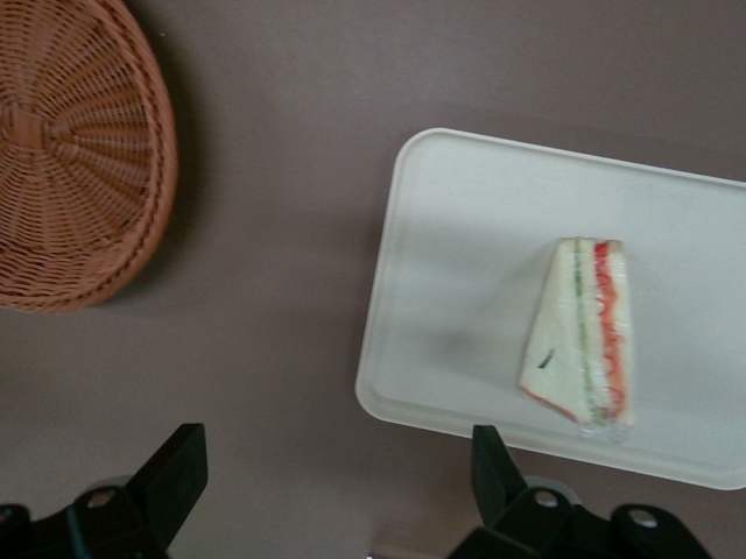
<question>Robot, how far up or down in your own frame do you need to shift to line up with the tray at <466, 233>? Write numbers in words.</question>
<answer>Six centimetres up.</answer>
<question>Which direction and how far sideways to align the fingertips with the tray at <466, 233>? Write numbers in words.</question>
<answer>Nine centimetres right.</answer>
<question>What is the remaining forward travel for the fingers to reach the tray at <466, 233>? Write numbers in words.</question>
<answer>Twenty-two centimetres.</answer>
